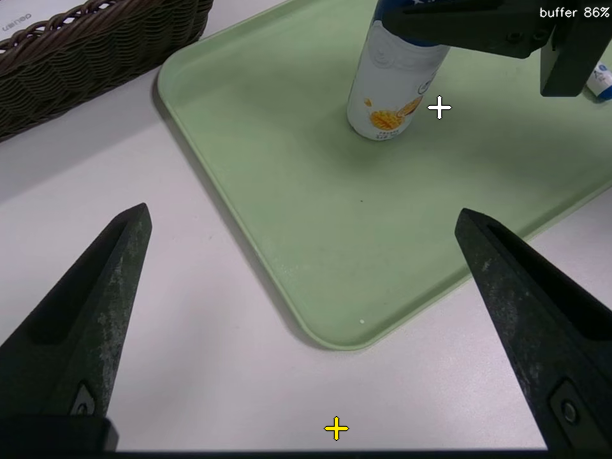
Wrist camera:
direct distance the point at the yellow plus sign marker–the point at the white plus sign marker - 25.5 cm
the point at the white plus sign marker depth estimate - 34.3 cm
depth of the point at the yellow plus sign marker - 26.1 cm
